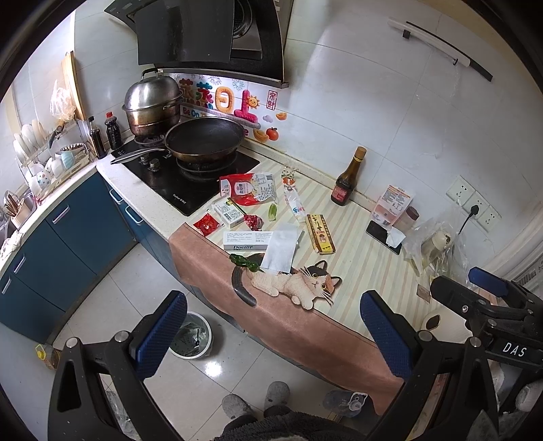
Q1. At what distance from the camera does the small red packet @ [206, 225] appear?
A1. Approximately 24.4 in

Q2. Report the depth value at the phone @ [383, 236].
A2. Approximately 27.5 in

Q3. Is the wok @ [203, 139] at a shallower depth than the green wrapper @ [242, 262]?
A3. No

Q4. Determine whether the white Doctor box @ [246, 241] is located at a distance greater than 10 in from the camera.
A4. Yes

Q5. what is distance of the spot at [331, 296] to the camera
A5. Approximately 21.3 in

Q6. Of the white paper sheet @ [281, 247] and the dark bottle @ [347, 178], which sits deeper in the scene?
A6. The dark bottle

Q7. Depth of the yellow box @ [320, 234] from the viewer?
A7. Approximately 25.4 in

